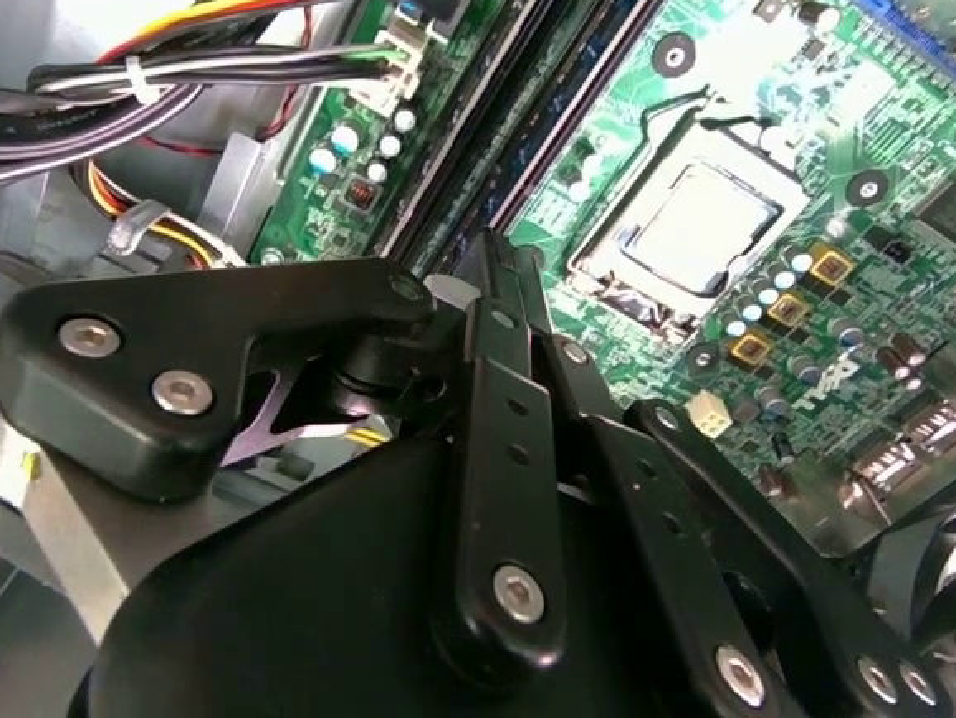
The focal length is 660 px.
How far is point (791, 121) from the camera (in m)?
0.188
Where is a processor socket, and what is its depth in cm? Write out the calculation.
Location: (708, 201)
Edges: (637, 320), (751, 122)
Span in the image = √((751 − 637)² + (320 − 122)²) = 228 px
True span ≈ 7.1 cm
Depth = focal length × true span ÷ span in the image = 660 × 7.1 ÷ 228 = 20.6 cm
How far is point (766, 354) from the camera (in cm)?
23.1
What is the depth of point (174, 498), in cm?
7.2
